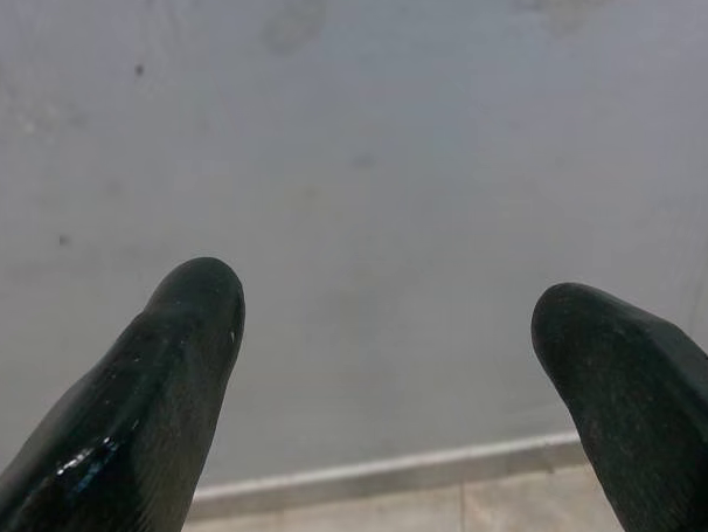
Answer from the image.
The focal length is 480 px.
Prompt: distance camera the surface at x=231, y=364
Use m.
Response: 0.097 m.

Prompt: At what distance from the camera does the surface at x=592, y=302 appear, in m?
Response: 0.088 m.

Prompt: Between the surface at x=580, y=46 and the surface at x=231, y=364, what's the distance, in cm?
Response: 58.1 cm.

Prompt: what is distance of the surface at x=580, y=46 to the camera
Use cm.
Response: 52.9 cm.

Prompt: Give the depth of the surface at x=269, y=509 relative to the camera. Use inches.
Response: 36.6 in.

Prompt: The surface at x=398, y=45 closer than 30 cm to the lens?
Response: No.

